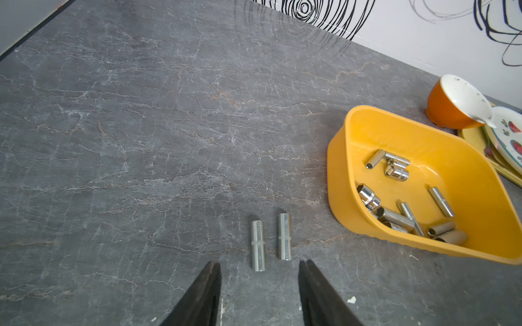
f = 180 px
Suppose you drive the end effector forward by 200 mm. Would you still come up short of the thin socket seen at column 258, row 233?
no
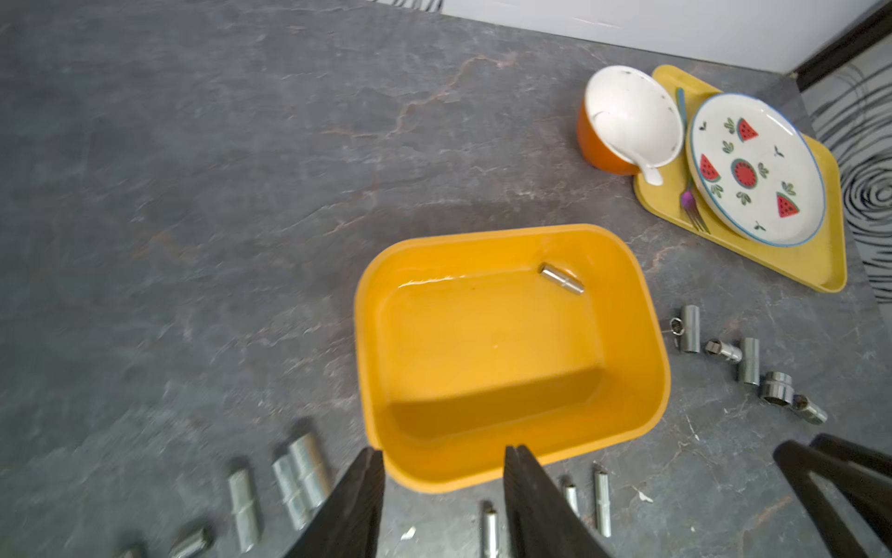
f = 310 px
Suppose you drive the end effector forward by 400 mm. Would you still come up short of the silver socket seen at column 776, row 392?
no
